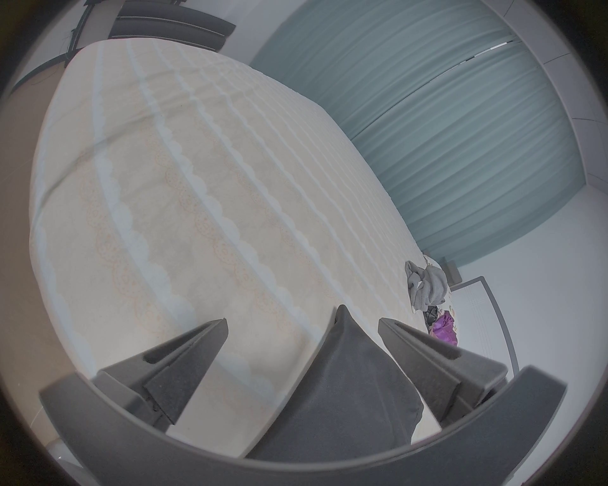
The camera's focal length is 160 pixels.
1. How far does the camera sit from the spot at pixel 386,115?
1.102 m.
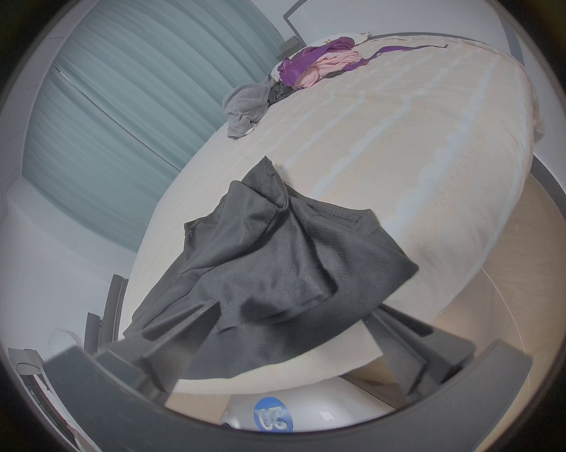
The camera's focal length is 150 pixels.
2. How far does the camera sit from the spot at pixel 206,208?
0.290 m.
